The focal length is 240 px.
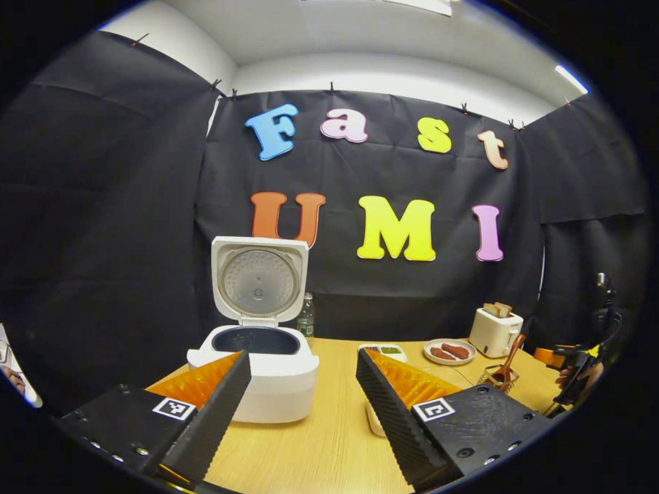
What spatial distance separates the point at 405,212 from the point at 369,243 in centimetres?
21.7

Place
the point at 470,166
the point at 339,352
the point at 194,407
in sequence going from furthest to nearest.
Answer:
the point at 470,166 > the point at 339,352 > the point at 194,407

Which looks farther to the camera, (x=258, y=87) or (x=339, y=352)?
(x=258, y=87)

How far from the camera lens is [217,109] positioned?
0.94 metres

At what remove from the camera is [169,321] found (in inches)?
29.57

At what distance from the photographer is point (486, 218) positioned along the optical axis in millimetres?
869

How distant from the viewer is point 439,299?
2.919 feet

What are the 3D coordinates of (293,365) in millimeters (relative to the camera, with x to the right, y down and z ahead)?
(-57, 223, 332)

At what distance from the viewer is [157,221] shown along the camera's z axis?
0.71 meters

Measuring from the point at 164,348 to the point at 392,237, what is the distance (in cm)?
111.9

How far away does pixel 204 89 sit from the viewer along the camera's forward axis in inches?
31.09

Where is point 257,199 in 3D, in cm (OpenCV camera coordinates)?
(-31.4, -23.9, 96.0)

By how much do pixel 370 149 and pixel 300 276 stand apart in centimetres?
75.4

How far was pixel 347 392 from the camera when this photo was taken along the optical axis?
474 millimetres

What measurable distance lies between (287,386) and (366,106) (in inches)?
50.39

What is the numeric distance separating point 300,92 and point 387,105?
0.46 m

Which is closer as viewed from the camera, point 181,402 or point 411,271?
point 181,402

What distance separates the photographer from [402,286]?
0.92 meters

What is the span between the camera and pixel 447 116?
92.8cm

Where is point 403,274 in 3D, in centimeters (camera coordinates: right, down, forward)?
(31.1, 12.7, 92.5)

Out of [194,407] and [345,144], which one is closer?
[194,407]

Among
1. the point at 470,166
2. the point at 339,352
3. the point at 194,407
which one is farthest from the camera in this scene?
the point at 470,166

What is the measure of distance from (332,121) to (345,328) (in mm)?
1091
